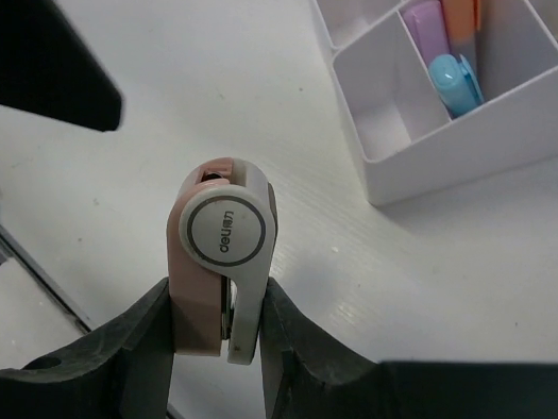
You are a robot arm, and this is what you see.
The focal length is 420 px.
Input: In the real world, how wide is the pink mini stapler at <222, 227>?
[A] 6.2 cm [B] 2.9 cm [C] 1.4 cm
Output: [B]
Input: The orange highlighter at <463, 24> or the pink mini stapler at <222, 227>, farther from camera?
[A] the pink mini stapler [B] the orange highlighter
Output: [B]
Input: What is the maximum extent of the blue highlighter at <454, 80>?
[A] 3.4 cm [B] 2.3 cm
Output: [A]
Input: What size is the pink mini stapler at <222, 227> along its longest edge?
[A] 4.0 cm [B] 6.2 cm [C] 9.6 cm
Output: [B]
